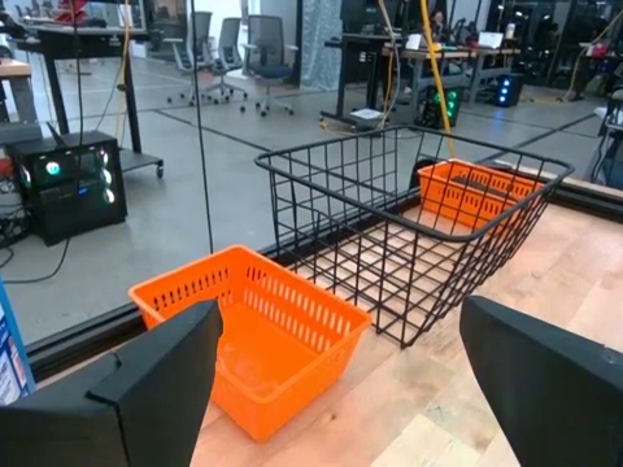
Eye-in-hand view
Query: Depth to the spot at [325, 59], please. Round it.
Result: 4.7 m
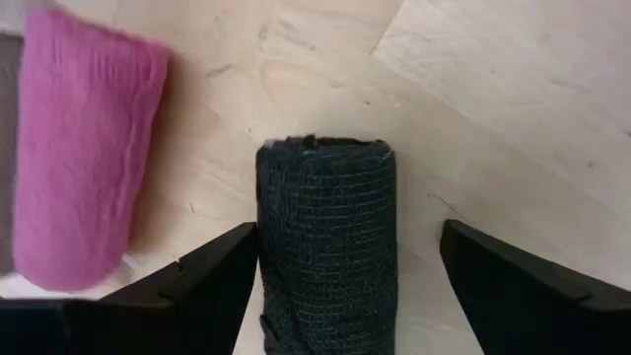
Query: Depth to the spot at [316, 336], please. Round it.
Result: 0.1 m
